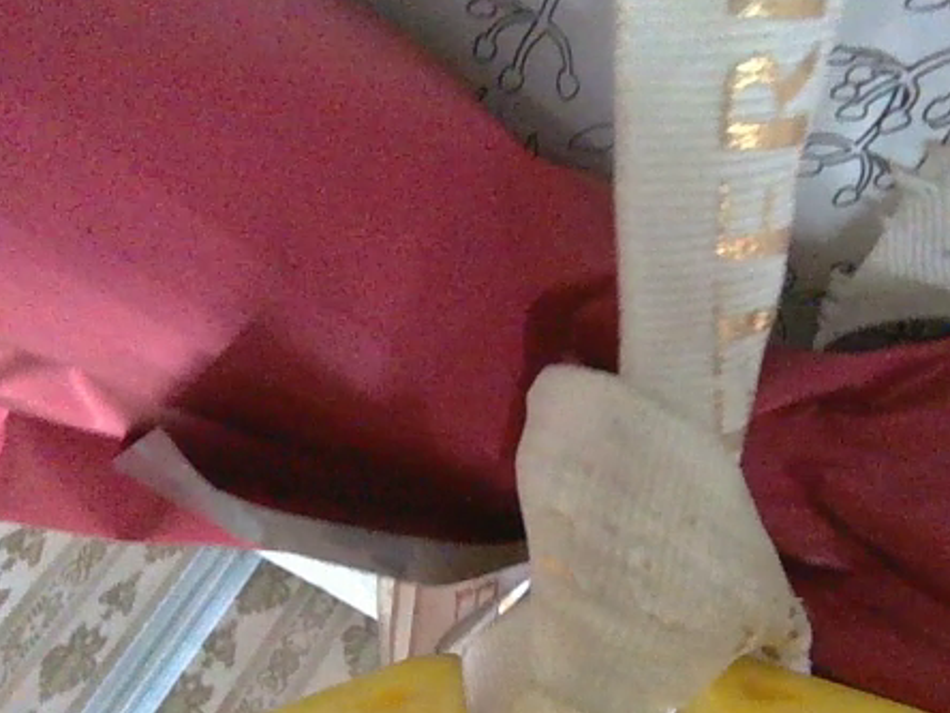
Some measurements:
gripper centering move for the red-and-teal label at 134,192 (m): Not in the image.
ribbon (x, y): 632,514
